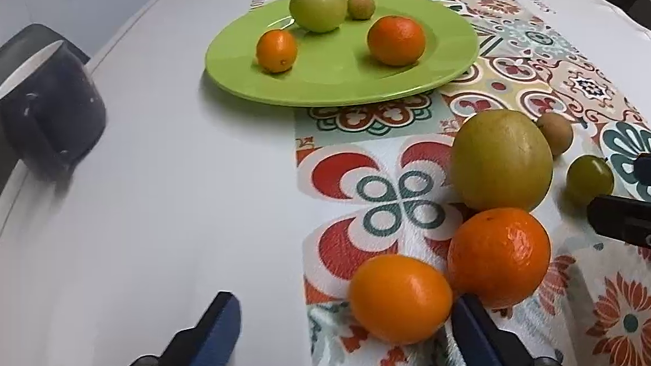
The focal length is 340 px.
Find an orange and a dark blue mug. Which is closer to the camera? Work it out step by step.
Orange: pixel (400, 297), depth ~ 10.8 cm
Dark blue mug: pixel (64, 97), depth ~ 17.6 cm
Depths: 10.8 < 17.6
Closer to the camera: orange
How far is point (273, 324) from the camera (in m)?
0.133
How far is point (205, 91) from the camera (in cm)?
24.3
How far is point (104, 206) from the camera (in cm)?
17.9
